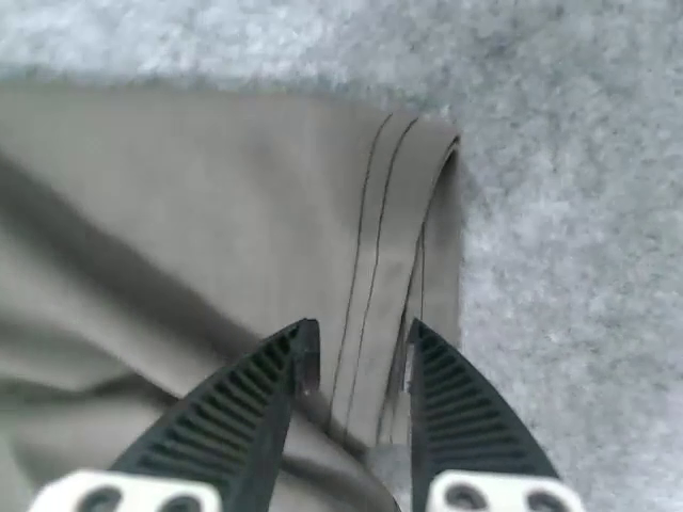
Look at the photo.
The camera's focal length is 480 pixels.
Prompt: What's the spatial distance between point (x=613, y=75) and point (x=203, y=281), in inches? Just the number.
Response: 5.8

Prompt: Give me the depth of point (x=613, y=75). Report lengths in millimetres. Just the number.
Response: 143

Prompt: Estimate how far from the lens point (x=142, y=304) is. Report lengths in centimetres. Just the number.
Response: 16.4

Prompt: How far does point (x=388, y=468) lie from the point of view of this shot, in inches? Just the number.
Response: 7.6

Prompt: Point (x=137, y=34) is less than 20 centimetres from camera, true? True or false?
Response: true

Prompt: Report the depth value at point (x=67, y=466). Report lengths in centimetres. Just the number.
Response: 16.9

